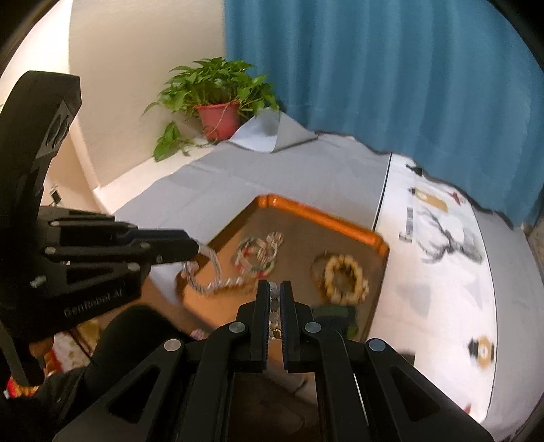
In terms of distance to the camera, which is greater: the point at 291,400 or the point at 321,99?
a. the point at 321,99
b. the point at 291,400
a.
How far away from the viewer does the point at 286,400 sit?
a. 10.7 centimeters
b. 17.1 centimeters
b.
I need the actual distance from the point at 297,260 to the point at 113,281, not the on-screen one.
a. 7.9 centimeters
b. 46.1 centimeters
c. 25.7 centimeters
d. 14.3 centimeters
c.
Estimate the distance from the camera to the point at 113,281.
a. 7.1 centimeters
b. 13.7 centimeters
c. 3.7 centimeters
d. 2.0 centimeters
a.
What depth does the camera see the point at 259,356 at?
a. 6.2 centimeters
b. 3.7 centimeters
a.
Is the point at 297,260 at less than 68 centimeters from the camera?
a. No
b. Yes
b.
Depth to the point at 391,197, please.
a. 43.2 centimeters
b. 30.3 centimeters
c. 61.5 centimeters
d. 21.2 centimeters
a.
